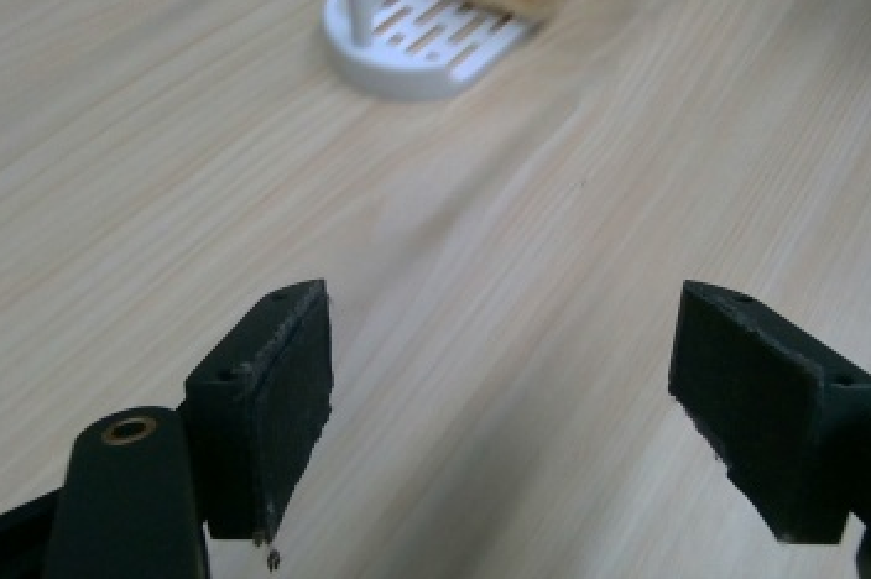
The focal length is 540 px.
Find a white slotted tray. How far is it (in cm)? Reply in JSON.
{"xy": [416, 43], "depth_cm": 21.8}
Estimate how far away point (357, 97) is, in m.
0.205
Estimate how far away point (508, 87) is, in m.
0.210
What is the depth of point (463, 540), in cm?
13.5
